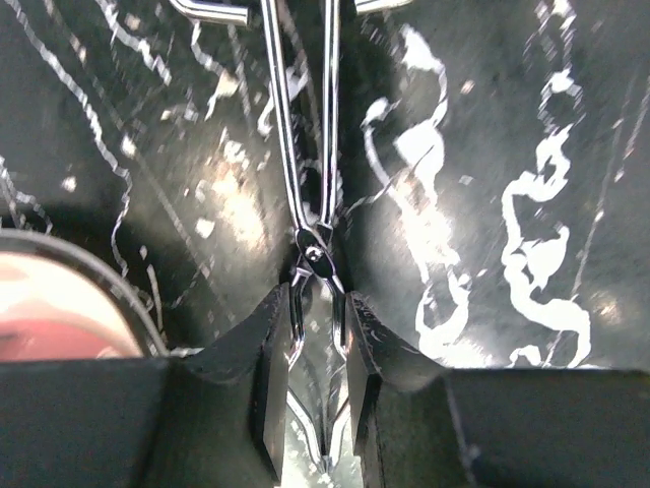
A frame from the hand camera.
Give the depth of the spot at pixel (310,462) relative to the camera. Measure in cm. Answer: Looks like 19.2 cm.
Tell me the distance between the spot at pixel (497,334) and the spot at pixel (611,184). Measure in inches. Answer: About 2.7 in apart.
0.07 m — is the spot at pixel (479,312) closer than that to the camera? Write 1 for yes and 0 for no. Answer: 0
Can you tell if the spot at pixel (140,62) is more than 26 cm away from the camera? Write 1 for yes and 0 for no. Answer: 0
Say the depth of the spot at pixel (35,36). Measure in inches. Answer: About 4.7 in.
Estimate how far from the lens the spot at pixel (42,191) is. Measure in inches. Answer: It's about 5.5 in away.
